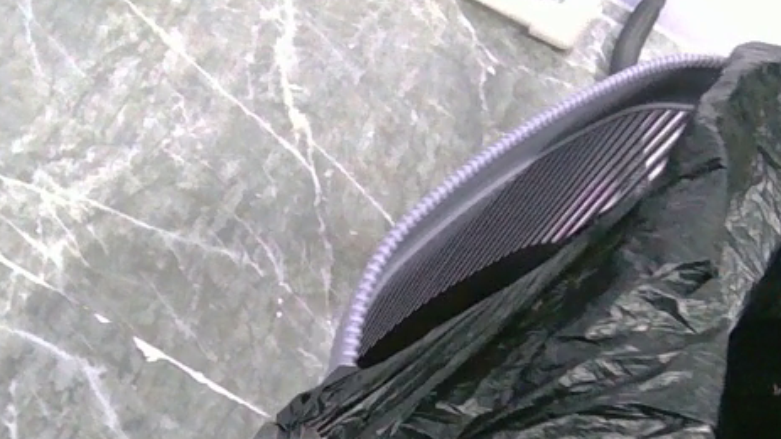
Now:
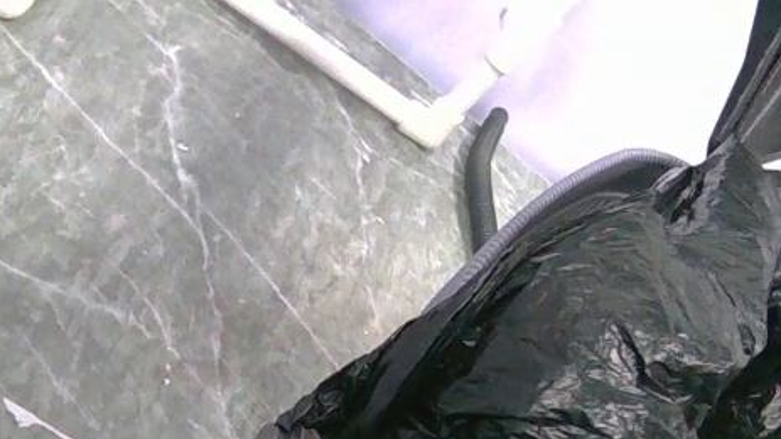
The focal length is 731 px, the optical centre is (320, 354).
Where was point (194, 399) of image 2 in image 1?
[305, 329]
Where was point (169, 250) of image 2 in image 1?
[281, 190]
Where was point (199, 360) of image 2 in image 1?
[310, 292]
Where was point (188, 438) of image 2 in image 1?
[298, 365]
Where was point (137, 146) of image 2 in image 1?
[250, 92]
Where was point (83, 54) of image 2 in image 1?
[198, 11]
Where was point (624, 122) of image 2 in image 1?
out of view
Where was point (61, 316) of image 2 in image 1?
[182, 262]
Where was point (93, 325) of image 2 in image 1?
[211, 267]
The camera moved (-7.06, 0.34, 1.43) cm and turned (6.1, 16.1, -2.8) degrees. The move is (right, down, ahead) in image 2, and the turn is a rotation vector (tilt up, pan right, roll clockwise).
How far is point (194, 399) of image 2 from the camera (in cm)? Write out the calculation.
Same point in image 1: (305, 329)
Lens distortion: small
With the camera's turn undone = (305, 329) rotated by (-6.1, -16.1, 2.8) degrees = (92, 402)
Disparity in x = 92 - 194 = -102 px
Pixels from centre = 92 - 320 = -228 px
Depth = (focal length × move right - pixels from centre × move ahead) / disparity = (731 × (-7.06) - (-228) × 1.43) / (-102) = (-5160.86 - (-326.04)) / (-102) = -4834.82 / (-102) = 47.4 cm
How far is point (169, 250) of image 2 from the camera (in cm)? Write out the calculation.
Same point in image 1: (281, 190)
Lens distortion: small
With the camera's turn undone = (281, 190) rotated by (-6.1, -16.1, 2.8) degrees = (75, 257)
Disparity in x = 75 - 169 = -94 px
Pixels from centre = 75 - 320 = -245 px
Depth = (focal length × move right - pixels from centre × move ahead) / disparity = (731 × (-7.06) - (-245) × 1.43) / (-94) = (-5160.86 - (-350.35)) / (-94) = -4810.51 / (-94) = 51.2 cm
